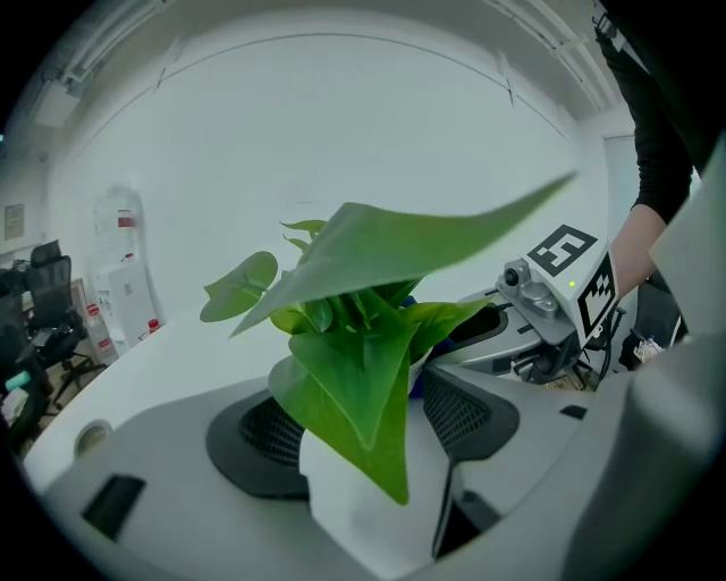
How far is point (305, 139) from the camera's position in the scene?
1.997 ft

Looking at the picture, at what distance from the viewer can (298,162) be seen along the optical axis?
64.3 cm

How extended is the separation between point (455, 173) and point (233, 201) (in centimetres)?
112.2

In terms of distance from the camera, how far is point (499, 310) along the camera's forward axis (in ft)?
0.46

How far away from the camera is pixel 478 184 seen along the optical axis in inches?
30.11

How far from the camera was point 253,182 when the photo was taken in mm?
637

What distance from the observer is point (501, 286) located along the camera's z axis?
6.06 inches

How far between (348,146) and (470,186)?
663mm

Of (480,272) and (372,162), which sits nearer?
(372,162)

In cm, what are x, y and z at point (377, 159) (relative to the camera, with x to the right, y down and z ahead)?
(5.7, -59.8, 68.1)

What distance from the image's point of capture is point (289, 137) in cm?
59.5

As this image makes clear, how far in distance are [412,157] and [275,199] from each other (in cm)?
67.8

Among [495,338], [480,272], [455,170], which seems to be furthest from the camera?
[480,272]

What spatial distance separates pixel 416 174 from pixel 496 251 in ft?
2.21

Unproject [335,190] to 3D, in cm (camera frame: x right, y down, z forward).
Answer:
(-13.4, -44.6, 70.7)

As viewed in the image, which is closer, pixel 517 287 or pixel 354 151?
pixel 517 287

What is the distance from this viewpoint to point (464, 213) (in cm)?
81.0
